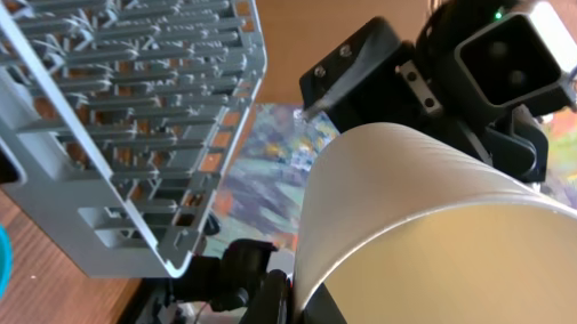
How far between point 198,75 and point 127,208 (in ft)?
1.06

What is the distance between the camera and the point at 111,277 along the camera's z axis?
1.339ft

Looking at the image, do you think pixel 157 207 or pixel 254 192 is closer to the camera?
pixel 157 207

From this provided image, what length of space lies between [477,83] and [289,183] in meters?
0.89

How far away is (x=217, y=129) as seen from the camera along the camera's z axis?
55.3 cm

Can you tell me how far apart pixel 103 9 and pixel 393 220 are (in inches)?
17.46

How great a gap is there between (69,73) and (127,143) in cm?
9.2

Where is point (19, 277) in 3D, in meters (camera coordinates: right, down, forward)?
(-0.237, 0.102, 0.329)

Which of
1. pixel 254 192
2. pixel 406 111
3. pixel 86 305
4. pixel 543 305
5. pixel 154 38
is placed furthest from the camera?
pixel 254 192

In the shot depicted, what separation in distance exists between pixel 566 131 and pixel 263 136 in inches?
30.56

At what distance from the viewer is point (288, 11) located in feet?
2.68

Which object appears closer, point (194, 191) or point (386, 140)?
point (386, 140)

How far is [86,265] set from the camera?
0.39 metres

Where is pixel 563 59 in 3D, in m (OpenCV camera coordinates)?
(0.135, -0.050, 0.178)

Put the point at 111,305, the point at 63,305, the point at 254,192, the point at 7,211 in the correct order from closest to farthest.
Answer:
the point at 7,211 < the point at 63,305 < the point at 111,305 < the point at 254,192

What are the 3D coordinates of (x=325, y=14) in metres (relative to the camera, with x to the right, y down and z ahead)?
(0.080, -0.323, 0.805)

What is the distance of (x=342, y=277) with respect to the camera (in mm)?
135

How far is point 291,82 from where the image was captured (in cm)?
90.7

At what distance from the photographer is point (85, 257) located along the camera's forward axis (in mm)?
378

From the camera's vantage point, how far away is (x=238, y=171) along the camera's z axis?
1.09m

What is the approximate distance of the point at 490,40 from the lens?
0.618 feet

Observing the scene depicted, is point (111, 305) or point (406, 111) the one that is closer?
point (406, 111)

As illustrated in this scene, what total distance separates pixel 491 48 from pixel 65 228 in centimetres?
36.9
